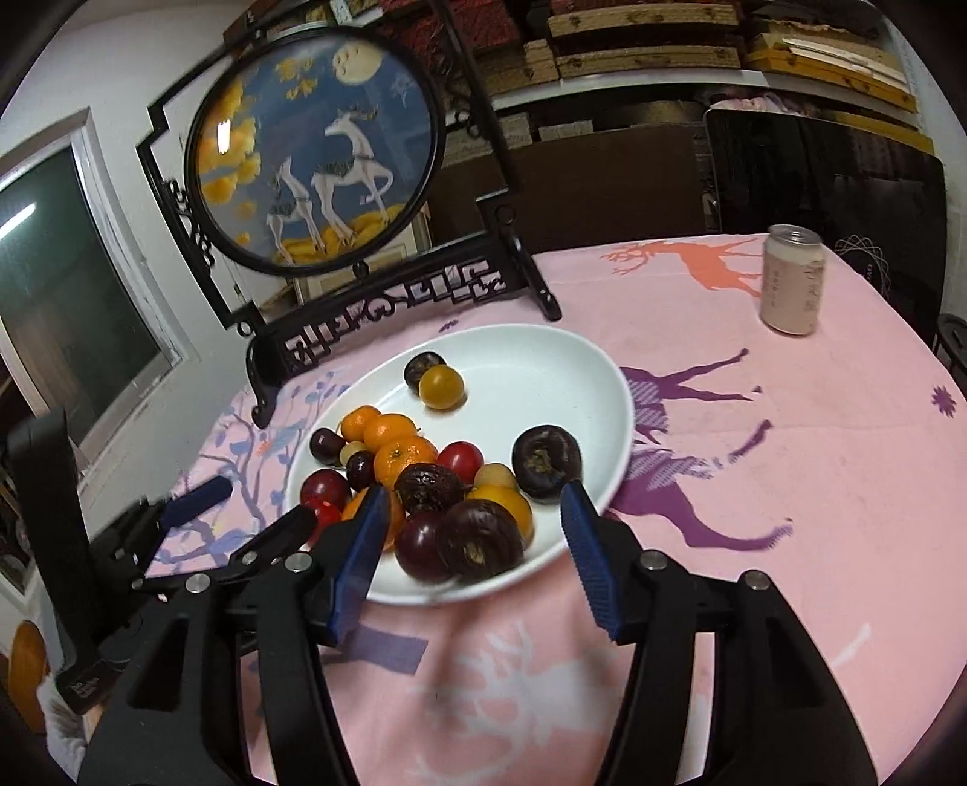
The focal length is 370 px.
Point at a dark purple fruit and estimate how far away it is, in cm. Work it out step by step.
Position in the image: (545, 457)
Opposite edges: (539, 426), (554, 497)
Size in the image = √((554 − 539)² + (497 − 426)²) = 73 px
Physical size ≈ 4.1 cm
Depth = focal length × physical size ÷ size in the image = 370 × 4.1 ÷ 73 = 20.8 cm
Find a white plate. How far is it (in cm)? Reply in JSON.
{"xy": [525, 375], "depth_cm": 30.9}
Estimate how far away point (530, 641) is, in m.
0.157
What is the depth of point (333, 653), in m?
0.173
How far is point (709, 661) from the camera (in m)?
0.114
